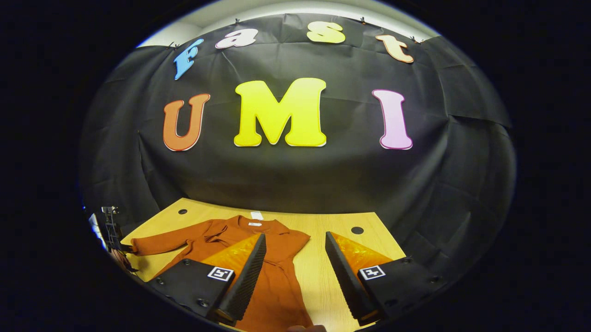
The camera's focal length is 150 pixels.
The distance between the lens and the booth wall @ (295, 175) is 22.7 inches.
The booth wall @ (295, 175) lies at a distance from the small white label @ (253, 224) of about 11.4 inches.
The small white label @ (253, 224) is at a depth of 21.7 inches.
